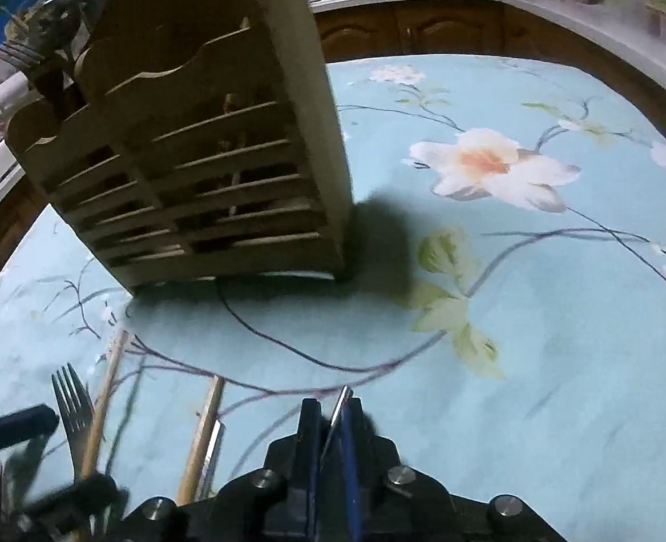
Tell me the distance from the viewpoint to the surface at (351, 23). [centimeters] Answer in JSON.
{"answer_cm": 102.0}

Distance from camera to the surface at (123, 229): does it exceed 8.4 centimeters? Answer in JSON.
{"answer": true}

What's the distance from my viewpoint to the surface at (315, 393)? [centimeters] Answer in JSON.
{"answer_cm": 12.8}

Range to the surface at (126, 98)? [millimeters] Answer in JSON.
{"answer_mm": 100}

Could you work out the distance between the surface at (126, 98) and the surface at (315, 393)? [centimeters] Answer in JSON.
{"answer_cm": 13.2}

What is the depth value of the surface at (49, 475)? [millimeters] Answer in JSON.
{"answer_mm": 120}

